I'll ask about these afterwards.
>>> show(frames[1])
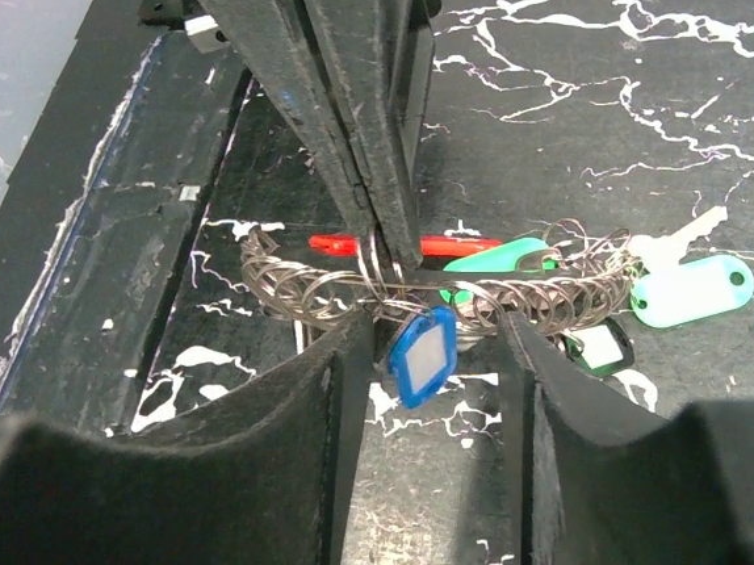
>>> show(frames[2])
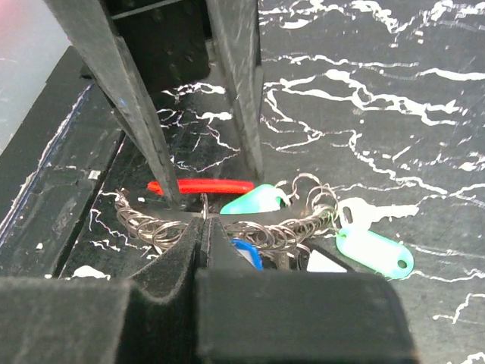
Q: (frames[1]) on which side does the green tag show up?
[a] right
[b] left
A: [a]
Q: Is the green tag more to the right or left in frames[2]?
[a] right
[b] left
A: [a]
